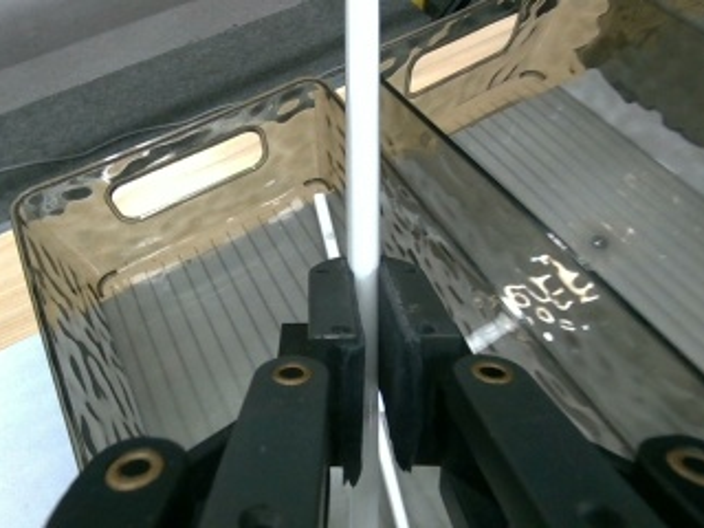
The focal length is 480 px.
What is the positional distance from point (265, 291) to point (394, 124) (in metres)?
0.111

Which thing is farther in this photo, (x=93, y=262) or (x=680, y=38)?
(x=680, y=38)

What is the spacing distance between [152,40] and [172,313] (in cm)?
146.5

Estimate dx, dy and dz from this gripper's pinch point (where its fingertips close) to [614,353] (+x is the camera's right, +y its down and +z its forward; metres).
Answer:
(0.099, 0.027, 0.076)

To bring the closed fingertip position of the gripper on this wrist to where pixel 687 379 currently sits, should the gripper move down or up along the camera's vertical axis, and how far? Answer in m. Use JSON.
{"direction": "down", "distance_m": 0.031}

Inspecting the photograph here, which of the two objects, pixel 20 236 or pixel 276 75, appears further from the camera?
pixel 276 75

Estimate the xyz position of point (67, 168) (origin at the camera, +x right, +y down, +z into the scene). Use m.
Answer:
(-0.731, -0.246, 1.176)

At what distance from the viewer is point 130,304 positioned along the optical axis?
252mm

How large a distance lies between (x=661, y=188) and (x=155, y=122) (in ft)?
4.077

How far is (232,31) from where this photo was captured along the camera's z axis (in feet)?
4.729

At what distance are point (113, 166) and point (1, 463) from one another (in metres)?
0.150

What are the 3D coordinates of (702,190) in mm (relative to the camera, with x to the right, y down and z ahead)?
(205, -43, 291)

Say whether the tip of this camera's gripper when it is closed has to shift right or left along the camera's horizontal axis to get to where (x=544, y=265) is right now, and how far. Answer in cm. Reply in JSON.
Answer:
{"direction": "right", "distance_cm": 7.6}

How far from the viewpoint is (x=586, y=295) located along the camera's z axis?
0.187 metres

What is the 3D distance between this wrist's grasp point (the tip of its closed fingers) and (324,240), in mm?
160

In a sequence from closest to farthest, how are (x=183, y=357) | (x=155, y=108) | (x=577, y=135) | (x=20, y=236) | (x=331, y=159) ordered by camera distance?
(x=20, y=236), (x=183, y=357), (x=331, y=159), (x=577, y=135), (x=155, y=108)

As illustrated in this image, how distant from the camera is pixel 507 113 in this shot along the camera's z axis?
32.3 centimetres

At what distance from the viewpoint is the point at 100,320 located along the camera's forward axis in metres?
0.240

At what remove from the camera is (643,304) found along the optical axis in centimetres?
25.5

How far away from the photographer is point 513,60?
0.321 metres

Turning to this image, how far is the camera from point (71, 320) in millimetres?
196

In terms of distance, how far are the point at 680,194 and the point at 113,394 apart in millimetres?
327

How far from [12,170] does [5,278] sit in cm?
113.8

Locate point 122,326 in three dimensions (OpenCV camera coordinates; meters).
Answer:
(-0.122, 0.033, 0.246)

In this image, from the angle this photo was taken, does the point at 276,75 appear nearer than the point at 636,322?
No

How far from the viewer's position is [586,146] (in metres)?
0.310

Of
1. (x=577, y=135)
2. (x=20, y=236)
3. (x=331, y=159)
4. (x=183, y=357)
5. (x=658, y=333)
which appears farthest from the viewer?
(x=577, y=135)
